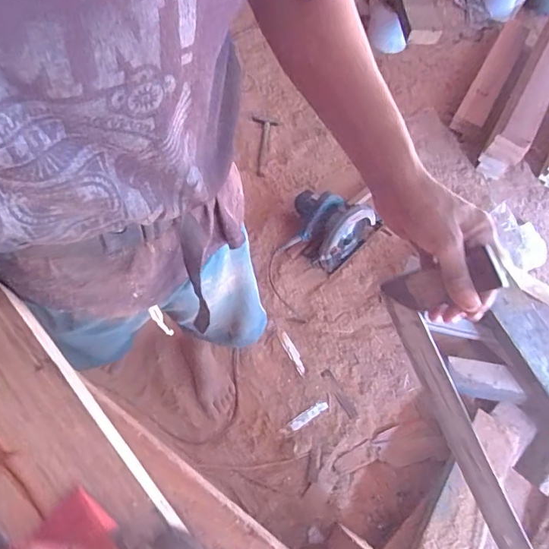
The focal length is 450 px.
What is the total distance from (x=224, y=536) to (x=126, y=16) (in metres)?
0.428

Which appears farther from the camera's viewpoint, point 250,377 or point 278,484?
point 250,377

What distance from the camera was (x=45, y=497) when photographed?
36.8 centimetres

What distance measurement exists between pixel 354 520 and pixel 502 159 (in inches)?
44.61

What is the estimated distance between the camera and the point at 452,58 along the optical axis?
67.08 inches

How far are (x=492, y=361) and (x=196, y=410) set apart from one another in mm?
778

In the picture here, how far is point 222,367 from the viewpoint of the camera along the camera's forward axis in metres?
1.253

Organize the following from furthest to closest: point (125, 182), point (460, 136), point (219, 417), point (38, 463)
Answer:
point (460, 136) → point (219, 417) → point (38, 463) → point (125, 182)

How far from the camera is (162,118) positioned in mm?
250

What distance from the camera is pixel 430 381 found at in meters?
0.464

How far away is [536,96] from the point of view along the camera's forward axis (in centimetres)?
141.4

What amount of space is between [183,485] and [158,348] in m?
0.831

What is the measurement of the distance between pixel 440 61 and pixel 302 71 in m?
1.563

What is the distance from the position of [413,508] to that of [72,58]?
107.2 centimetres

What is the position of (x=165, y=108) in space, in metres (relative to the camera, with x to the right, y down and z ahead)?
(-0.062, -0.093, 0.247)

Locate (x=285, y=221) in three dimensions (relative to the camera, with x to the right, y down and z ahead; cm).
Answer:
(3.2, -17.0, 139.5)

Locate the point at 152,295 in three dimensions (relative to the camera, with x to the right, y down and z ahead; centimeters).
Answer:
(-13.3, 2.1, 48.2)

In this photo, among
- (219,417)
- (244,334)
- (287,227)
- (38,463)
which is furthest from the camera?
(287,227)

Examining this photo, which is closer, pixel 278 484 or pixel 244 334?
pixel 244 334

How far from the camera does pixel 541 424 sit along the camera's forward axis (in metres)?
1.086

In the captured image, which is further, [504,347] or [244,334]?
[504,347]

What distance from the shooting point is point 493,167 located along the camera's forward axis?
1.443 m

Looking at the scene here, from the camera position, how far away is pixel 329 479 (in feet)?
3.524
